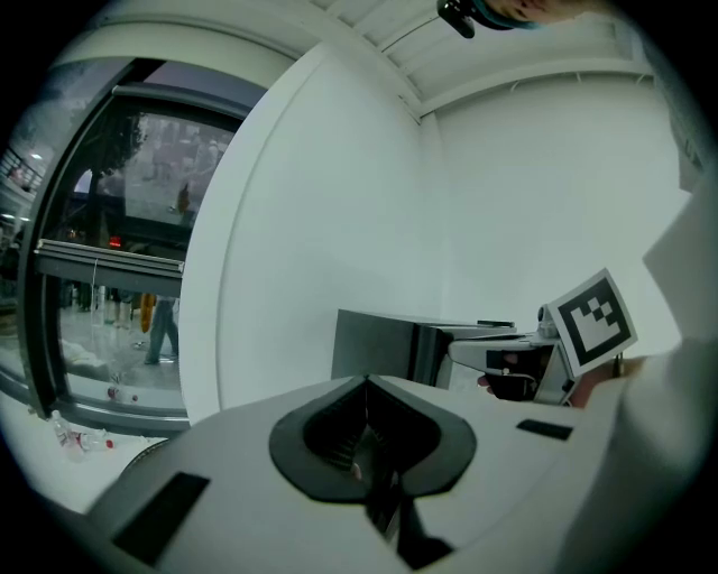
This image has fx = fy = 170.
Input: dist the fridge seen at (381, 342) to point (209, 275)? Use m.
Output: 0.43
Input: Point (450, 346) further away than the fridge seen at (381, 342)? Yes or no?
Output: No
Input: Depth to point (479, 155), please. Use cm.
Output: 78
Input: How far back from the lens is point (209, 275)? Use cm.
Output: 33
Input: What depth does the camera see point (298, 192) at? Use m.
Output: 0.49
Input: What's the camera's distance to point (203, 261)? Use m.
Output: 0.32
